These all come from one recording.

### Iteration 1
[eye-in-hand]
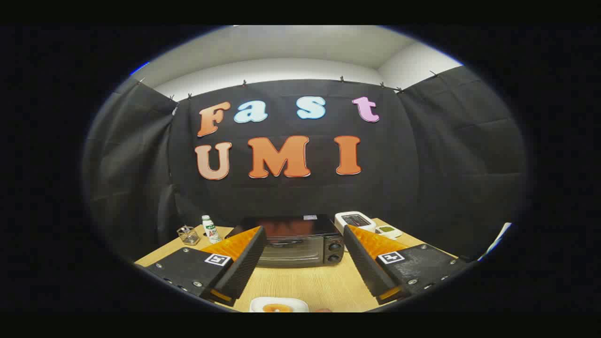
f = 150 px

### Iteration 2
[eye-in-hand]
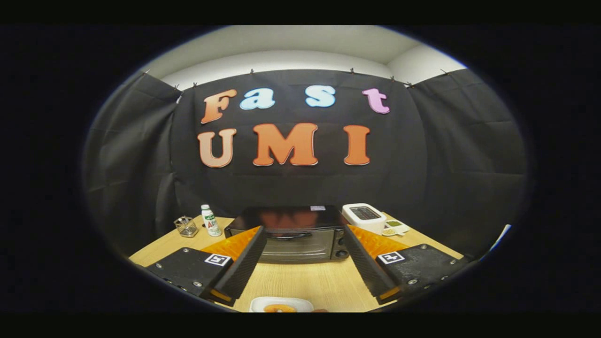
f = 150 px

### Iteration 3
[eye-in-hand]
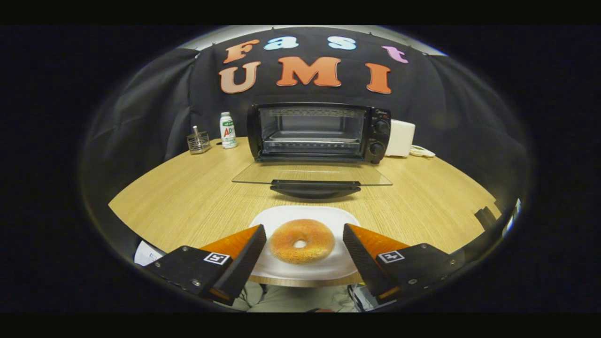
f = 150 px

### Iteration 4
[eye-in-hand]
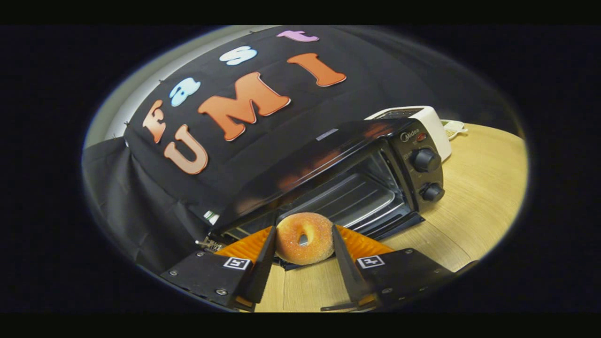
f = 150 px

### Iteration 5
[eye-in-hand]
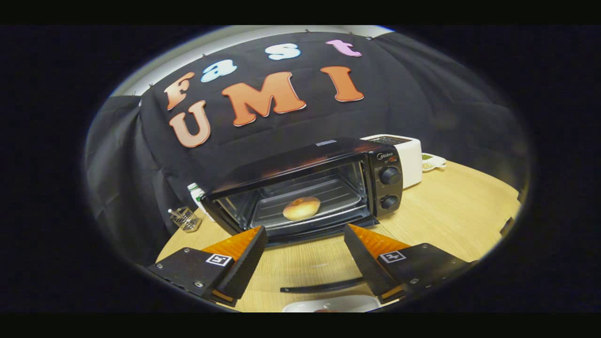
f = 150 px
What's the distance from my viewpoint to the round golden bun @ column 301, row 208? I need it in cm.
Somewhere near 28.3 cm.
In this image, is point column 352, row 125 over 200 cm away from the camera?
no
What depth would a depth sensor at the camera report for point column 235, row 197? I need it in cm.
31.4 cm or so.
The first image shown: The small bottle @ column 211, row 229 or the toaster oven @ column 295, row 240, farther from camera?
I'd go with the small bottle.
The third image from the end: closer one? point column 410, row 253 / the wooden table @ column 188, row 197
Point column 410, row 253 sits closer.
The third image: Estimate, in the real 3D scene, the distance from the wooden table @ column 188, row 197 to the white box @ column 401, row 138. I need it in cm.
About 63.8 cm.
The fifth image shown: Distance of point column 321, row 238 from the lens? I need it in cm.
Point column 321, row 238 sits about 30.3 cm away.
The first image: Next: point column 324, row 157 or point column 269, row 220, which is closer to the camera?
Looks like point column 269, row 220.
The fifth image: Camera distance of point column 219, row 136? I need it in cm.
70.4 cm or so.
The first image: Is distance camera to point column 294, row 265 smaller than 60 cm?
yes
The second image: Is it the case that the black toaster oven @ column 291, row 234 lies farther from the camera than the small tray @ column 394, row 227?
no
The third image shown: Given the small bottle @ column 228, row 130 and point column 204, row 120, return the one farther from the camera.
Point column 204, row 120 is more distant.
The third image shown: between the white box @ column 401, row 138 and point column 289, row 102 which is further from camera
It would be the white box @ column 401, row 138.
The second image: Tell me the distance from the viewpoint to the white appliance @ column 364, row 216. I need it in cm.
I'd estimate 49.4 cm.
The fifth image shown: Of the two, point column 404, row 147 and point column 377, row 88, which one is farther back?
Point column 377, row 88 is farther.
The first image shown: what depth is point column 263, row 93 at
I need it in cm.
It's roughly 89.3 cm from the lens.
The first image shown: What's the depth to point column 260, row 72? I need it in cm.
Its depth is about 106.5 cm.
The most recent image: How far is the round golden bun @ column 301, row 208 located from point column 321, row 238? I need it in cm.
Around 9.5 cm, point to point.
